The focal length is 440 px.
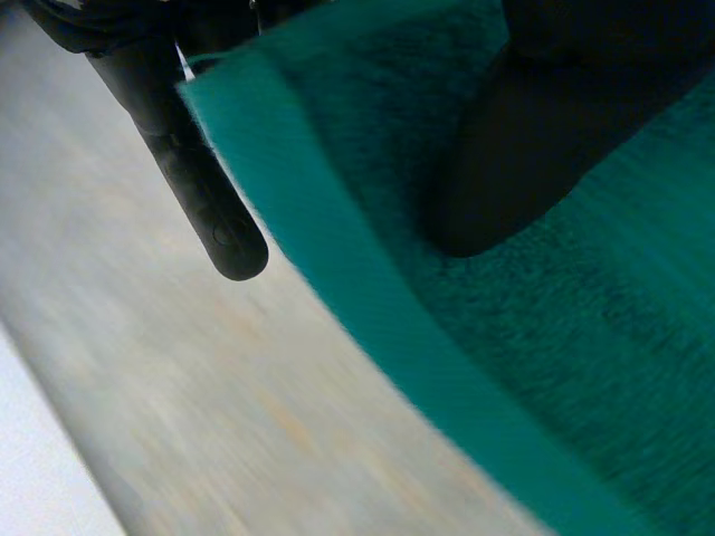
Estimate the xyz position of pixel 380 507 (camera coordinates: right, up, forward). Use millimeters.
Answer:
(23, -254, 470)

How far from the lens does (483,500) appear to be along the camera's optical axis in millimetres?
452

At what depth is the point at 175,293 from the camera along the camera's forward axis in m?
0.640

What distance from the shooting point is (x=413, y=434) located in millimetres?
492

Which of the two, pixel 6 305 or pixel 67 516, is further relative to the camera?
pixel 6 305

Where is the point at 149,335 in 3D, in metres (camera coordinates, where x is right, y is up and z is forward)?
(-0.298, -0.091, 0.621)

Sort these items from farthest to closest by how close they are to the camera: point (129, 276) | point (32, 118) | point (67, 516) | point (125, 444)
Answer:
point (32, 118) > point (129, 276) > point (125, 444) > point (67, 516)

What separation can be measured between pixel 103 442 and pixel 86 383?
0.302 feet

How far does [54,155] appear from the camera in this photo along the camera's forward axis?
82.7 cm

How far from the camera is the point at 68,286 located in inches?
27.17

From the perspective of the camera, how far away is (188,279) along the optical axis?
0.645m

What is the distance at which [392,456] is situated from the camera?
0.488 meters

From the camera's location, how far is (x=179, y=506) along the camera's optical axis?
516 millimetres

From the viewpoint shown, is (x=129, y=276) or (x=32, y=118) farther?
(x=32, y=118)

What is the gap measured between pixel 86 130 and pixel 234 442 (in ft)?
2.234

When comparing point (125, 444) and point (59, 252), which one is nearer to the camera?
point (125, 444)

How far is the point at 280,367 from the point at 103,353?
0.908 feet

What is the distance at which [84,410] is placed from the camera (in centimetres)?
59.6

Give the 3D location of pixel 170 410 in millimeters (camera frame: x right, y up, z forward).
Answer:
(-245, -181, 567)

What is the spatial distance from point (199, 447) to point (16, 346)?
0.360 meters

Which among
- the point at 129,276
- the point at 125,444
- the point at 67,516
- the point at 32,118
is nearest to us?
the point at 67,516

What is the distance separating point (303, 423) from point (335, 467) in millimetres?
63

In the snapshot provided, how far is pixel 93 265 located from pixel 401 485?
1.888 ft
